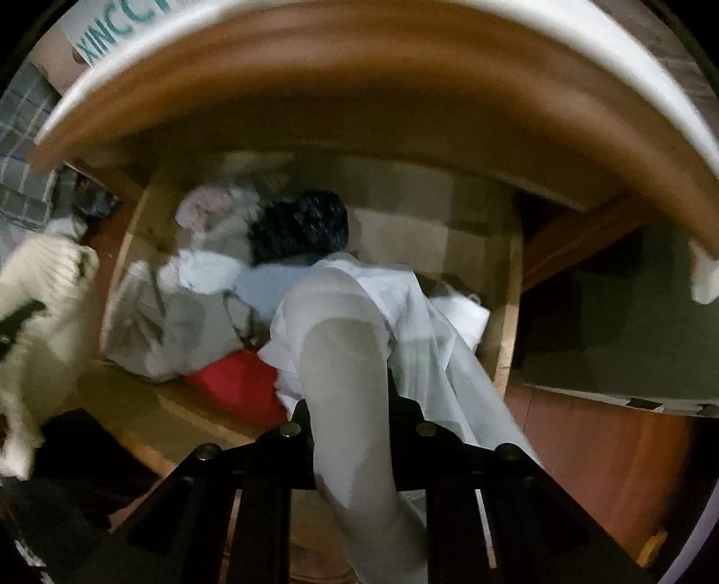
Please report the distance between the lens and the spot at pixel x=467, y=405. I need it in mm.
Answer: Approx. 139 mm.
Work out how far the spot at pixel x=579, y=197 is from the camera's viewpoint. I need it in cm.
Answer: Approx. 10 cm.
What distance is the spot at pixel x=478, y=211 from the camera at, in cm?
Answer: Approx. 25 cm.
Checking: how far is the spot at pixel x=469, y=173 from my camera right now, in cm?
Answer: Approx. 12 cm.
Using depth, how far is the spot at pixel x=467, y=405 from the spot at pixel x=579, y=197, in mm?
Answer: Approx. 127 mm.
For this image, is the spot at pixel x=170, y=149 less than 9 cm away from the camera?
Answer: No.
